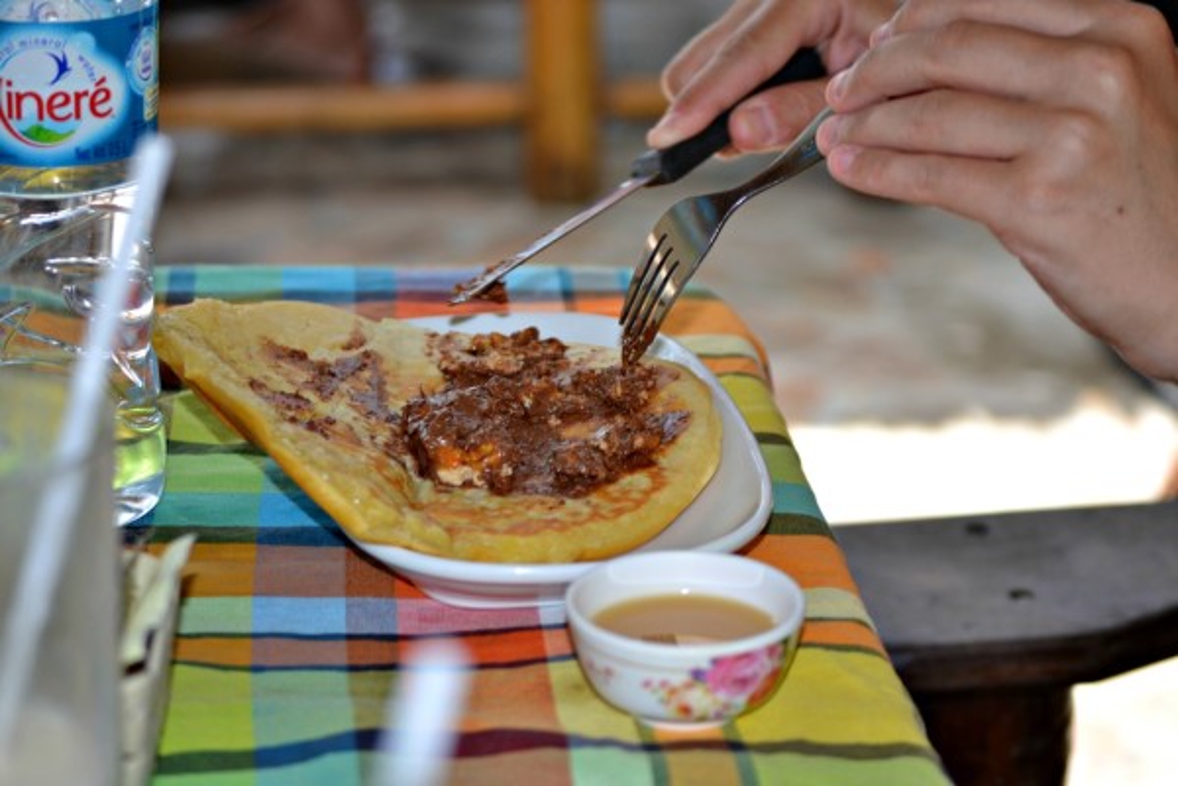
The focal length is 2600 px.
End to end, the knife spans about 21.7 cm.
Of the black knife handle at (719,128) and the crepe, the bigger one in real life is the crepe.
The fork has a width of 2.5 cm.
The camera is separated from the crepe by 104.7 cm.
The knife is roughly 1.7 cm across.
